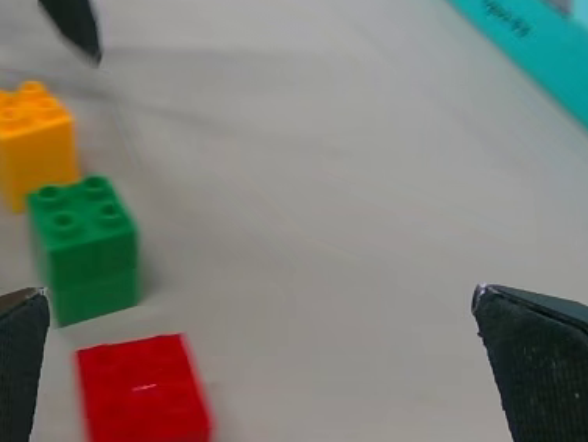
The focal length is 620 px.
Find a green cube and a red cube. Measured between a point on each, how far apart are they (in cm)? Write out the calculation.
Green cube: pixel (85, 245), depth ≈ 19.5 cm
Red cube: pixel (145, 422), depth ≈ 14.8 cm
Gap across the image ≈ 4.8 cm
Depth gap = 19.5 − 14.8 = 4.7 cm
Distance = √(gap across the image² + depth gap²) = √(4.8² + 4.7²) = 6.7 cm
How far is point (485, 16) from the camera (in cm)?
45.3
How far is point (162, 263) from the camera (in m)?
0.240
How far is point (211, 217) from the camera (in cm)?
26.1
